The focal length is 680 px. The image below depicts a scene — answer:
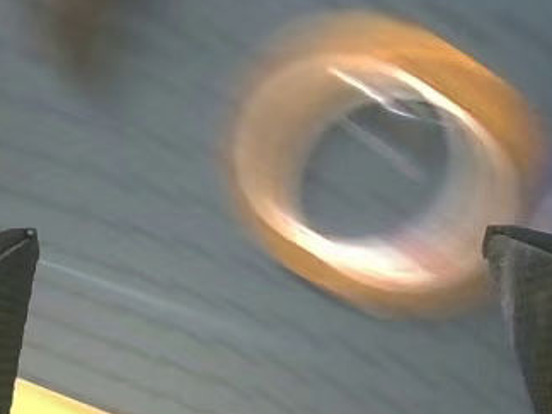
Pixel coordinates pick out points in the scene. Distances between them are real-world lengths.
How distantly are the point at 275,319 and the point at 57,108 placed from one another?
126 millimetres

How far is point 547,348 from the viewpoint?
94mm

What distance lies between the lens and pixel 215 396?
326 mm

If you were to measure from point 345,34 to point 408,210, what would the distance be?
0.065m

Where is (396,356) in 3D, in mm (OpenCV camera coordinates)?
(47, 60, 280)

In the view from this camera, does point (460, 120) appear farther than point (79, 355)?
No

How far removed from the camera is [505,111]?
0.214m

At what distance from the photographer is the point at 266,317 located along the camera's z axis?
0.951ft

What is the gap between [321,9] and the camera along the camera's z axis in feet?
0.713

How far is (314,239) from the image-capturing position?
10.14 inches

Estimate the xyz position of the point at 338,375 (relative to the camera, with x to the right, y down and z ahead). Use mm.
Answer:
(26, 72, 296)

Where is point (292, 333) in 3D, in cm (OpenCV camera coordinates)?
(0.6, 5.3, 29.0)

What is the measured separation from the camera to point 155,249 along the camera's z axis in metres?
0.288

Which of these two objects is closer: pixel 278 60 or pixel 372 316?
pixel 278 60

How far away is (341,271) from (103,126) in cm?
10.9

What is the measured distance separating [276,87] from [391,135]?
0.042 meters

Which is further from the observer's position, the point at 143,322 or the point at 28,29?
the point at 143,322

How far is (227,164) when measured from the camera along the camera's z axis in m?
0.255

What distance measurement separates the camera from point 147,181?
0.271 m

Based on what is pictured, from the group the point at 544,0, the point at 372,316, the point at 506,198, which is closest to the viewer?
the point at 544,0

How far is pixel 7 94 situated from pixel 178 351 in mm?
141

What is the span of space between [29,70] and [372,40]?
0.135 meters

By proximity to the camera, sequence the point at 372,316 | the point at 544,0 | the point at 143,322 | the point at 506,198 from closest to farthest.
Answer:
1. the point at 544,0
2. the point at 506,198
3. the point at 372,316
4. the point at 143,322
